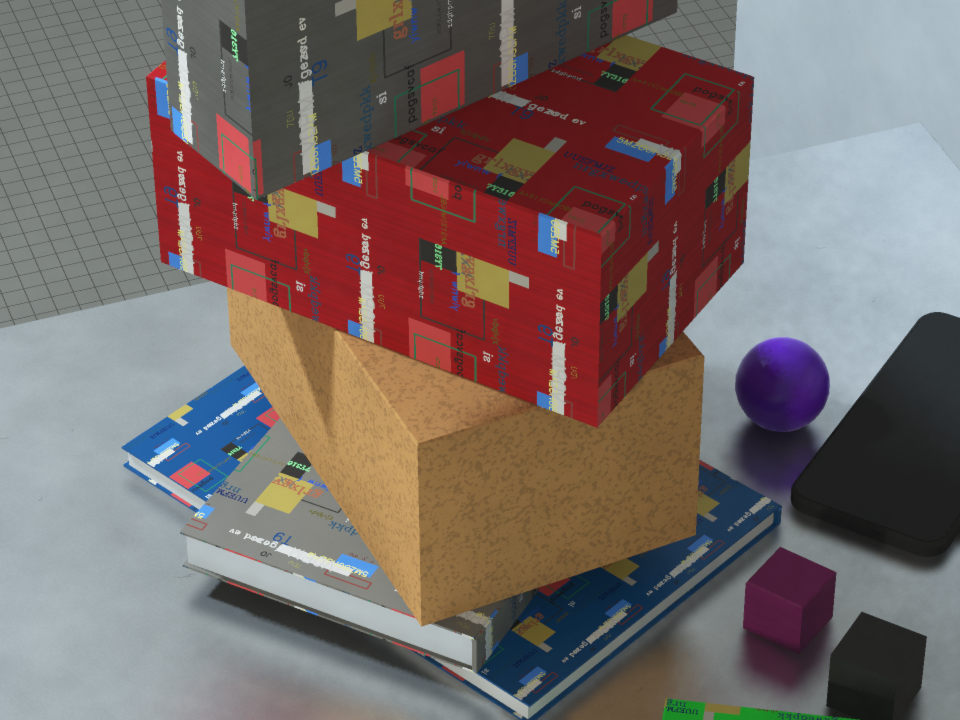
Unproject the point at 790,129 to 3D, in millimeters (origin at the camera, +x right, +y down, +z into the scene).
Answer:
(197, -146, 2124)

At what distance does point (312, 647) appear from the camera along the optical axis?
1.312 metres

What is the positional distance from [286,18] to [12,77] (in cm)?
190.6

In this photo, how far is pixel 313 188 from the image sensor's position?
1.235 meters

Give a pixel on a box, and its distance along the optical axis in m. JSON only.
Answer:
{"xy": [499, 225], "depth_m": 1.194}

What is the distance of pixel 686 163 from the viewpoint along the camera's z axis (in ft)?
3.991

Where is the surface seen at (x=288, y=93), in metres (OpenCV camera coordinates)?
(-0.067, -0.093, 1.169)

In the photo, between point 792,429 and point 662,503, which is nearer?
point 662,503

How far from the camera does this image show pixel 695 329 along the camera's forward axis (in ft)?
4.810

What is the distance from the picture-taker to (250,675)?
130.0 centimetres

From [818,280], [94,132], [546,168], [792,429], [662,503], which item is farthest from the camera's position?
[94,132]

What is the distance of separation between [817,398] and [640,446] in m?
0.144

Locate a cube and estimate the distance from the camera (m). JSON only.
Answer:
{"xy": [876, 669], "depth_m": 1.262}

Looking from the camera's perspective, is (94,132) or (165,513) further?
(94,132)

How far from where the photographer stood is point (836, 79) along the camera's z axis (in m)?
2.054

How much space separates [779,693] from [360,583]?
0.549 feet

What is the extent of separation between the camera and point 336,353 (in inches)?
50.33

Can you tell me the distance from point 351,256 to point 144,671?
189 millimetres

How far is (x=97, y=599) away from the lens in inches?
52.52
